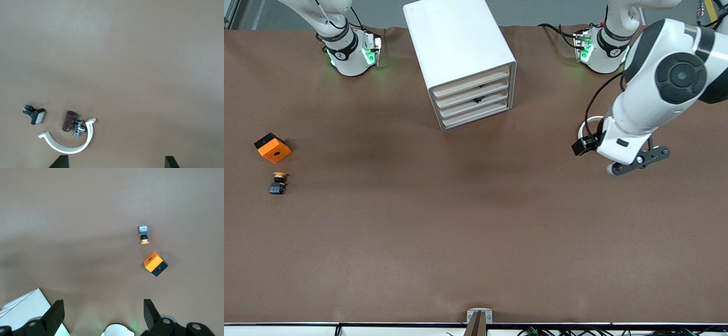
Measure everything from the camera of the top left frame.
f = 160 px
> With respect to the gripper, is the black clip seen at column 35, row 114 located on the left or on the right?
Left
